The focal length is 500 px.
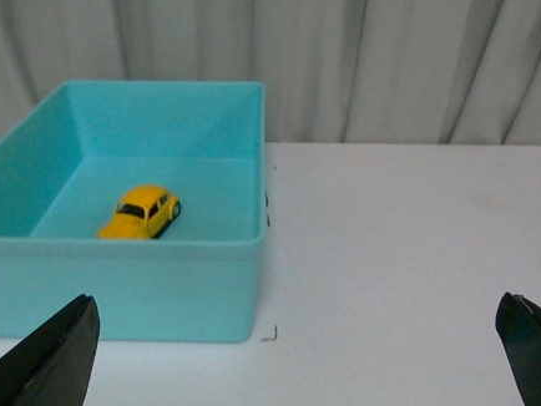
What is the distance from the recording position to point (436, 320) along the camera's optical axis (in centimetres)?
45.1

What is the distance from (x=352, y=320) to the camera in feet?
1.451

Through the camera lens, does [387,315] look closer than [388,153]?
Yes

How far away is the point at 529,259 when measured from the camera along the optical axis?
0.535m

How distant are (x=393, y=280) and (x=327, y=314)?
86 millimetres

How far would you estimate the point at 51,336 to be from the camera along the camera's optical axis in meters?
0.083

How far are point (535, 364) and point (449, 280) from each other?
43.0 cm

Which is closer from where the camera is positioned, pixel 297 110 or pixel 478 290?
pixel 478 290

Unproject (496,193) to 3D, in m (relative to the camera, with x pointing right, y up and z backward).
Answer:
(0.289, 0.012, -0.649)

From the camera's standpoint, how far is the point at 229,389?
0.373 metres

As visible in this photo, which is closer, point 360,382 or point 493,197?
point 360,382

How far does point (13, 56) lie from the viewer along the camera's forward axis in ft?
1.917

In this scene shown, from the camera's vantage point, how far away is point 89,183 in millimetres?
580

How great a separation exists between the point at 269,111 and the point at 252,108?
0.051 metres

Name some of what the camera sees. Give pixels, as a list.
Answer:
- turquoise bin [99,287]

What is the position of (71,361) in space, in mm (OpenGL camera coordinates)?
(-35, -28, -86)

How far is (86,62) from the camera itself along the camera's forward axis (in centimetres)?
58.7

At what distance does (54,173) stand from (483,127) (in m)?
0.537
